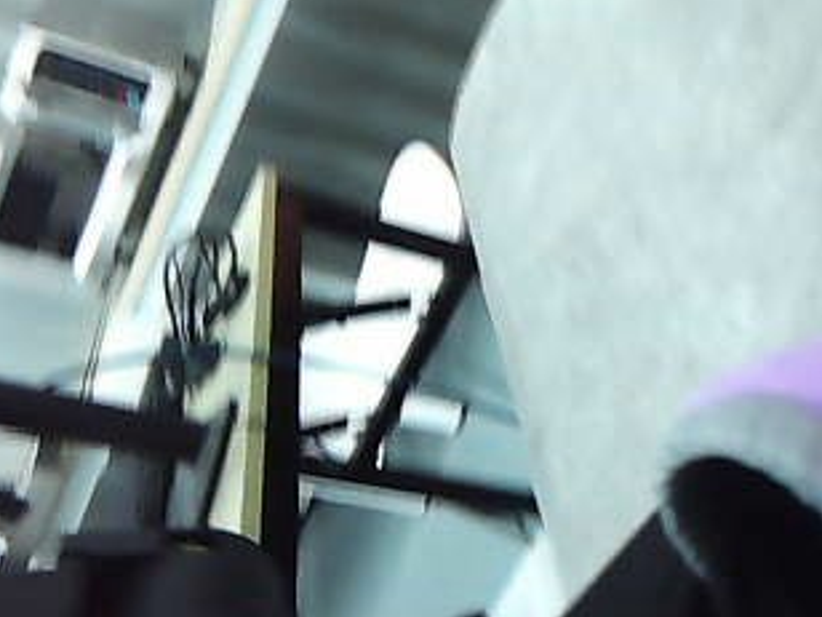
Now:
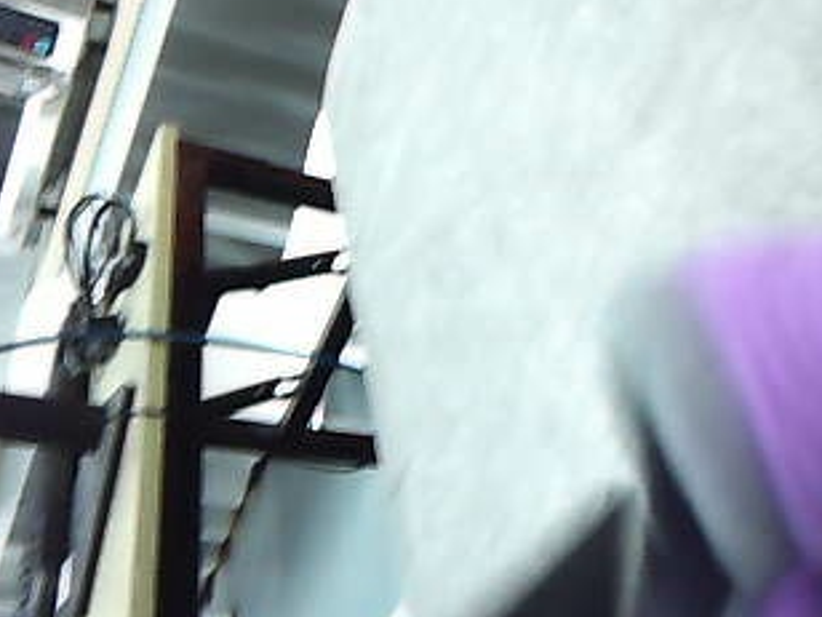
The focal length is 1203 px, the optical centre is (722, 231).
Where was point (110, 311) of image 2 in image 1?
[211, 337]
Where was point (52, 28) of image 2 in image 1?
[141, 87]
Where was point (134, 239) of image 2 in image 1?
[234, 272]
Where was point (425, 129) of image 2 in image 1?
[563, 149]
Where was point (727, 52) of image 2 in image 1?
out of view
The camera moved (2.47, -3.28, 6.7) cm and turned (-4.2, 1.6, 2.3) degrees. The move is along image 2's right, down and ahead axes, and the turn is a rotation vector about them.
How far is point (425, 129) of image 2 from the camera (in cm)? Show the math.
Same point in image 1: (563, 149)
Lens distortion: small
Corrected for the turn = (563, 149) rotated by (4.2, -1.6, -2.3) degrees = (522, 67)
Parallax in x = 522 - 425 = 97 px
Pixels from centre = 522 - 722 = -200 px
Depth = (focal length × move right - pixels from centre × move ahead) / parallax = (1203 × 2.47 - (-200) × 6.7) / 97 = (2971.41 - (-1340)) / 97 = 4311.41 / 97 = 44.4 cm
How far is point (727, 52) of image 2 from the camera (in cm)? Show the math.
Same point in image 1: out of view, so can't triangulate
Depth ≈ 27.2 cm
